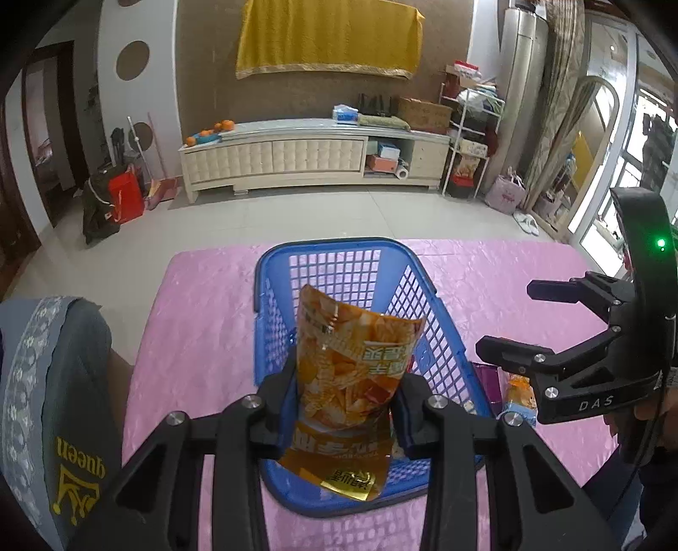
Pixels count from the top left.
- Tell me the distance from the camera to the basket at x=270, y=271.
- 0.270 m
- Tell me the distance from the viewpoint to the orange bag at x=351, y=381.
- 0.081 m
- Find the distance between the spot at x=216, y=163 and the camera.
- 1.241 m
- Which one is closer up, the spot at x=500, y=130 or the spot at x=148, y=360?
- The spot at x=148, y=360
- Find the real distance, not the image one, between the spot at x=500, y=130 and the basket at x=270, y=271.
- 1.876 m
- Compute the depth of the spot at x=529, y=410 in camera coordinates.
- 0.246 m
